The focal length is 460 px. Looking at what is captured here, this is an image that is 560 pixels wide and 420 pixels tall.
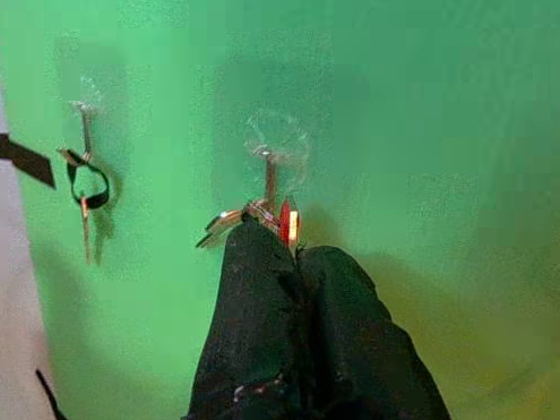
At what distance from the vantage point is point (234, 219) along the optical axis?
0.497 ft

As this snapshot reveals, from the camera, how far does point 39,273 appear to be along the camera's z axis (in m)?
0.296

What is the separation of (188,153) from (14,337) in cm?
32.1

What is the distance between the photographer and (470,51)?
0.098 m

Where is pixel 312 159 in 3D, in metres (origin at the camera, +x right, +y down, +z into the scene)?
(0.009, -0.014, 0.129)

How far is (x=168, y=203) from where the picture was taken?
0.589 feet

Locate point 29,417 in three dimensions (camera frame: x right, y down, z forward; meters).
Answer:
(-0.242, 0.201, 0.426)

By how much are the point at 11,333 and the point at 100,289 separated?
0.203 metres

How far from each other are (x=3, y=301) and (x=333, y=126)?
361 mm

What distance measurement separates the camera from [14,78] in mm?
237

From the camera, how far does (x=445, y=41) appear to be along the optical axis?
100 millimetres

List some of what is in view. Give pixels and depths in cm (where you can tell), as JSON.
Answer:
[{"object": "silver key", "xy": [223, 223]}, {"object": "red tag", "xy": [287, 221], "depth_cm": 12.0}]

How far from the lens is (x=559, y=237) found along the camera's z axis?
0.321 feet

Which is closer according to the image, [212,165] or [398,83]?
[398,83]

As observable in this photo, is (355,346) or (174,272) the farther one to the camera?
(174,272)

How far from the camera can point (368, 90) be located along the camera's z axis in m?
0.113

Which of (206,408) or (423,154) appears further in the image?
(423,154)

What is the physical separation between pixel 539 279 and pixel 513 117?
1.42 inches
